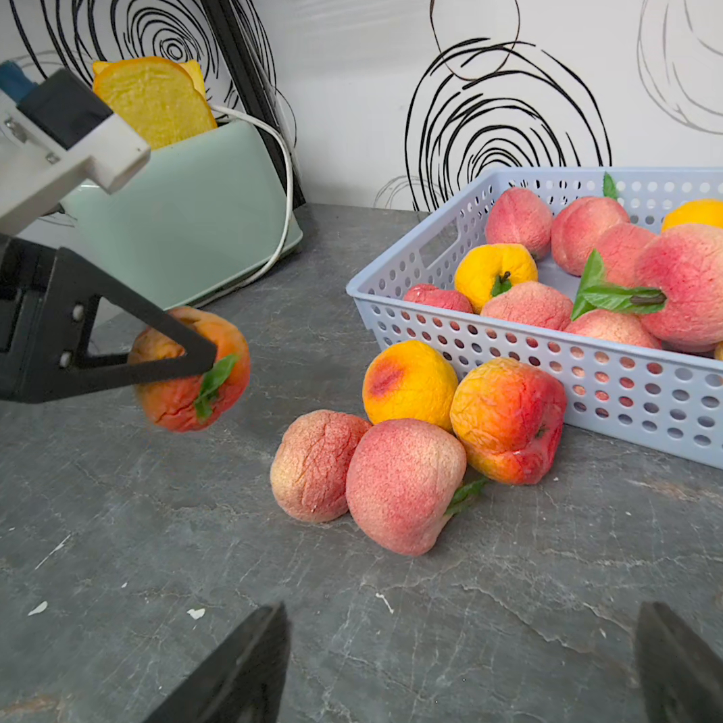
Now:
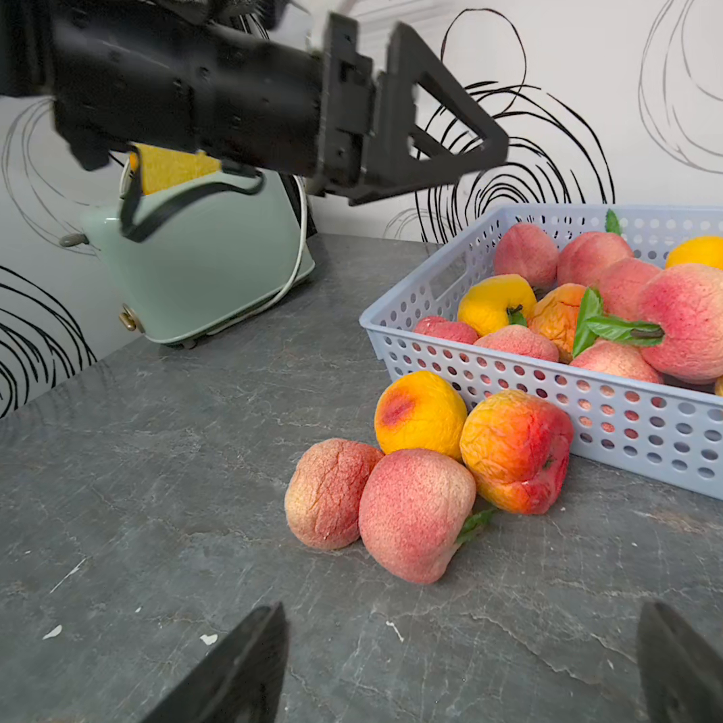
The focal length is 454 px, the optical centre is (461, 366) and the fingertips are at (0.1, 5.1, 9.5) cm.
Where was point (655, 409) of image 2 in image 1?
[651, 375]
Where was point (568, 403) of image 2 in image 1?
[562, 371]
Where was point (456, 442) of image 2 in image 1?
[446, 412]
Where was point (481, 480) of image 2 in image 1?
[472, 451]
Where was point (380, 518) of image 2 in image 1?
[368, 490]
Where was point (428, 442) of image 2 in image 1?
[417, 412]
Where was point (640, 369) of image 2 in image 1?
[637, 336]
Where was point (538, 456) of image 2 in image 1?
[529, 425]
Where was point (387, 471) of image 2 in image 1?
[374, 442]
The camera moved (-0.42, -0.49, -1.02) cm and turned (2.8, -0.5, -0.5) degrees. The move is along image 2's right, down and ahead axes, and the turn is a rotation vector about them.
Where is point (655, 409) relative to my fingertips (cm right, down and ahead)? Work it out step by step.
Match in image 1: (651, 375)
Lens distortion: small, but non-square pixels can throw off triangulation
Estimated depth ≈ 26.2 cm
Right of the camera ≈ 11.2 cm
Down from the camera ≈ 2.3 cm
From the fingertips = (right, down, depth) − fingertips = (11.2, 2.3, 26.2) − (0.1, 5.1, 9.5) = (11.1, -2.8, 16.7) cm
Between the fingers? no
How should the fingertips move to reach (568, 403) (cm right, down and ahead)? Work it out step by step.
Match in image 1: (562, 371)
Lens distortion: small
Corrected for the turn = (562, 371) rotated by (-2.8, 0.5, 0.5) degrees = (566, 394)
Disparity in y = 394 − 403 = -9 px, too small to triangulate
Estimated depth ≈ 29.9 cm
Right of the camera = (x − centre x) × depth ÷ focal length = (568 − 461) × 29.9 ÷ 454 = 7.0 cm
Down from the camera = (y − centre y) × depth ÷ focal length = (403 − 366) × 29.9 ÷ 454 = 2.4 cm
From the fingertips = (right, down, depth) − fingertips = (7.0, 2.4, 29.9) − (0.1, 5.1, 9.5) = (6.9, -2.7, 20.4) cm
Between the fingers? no
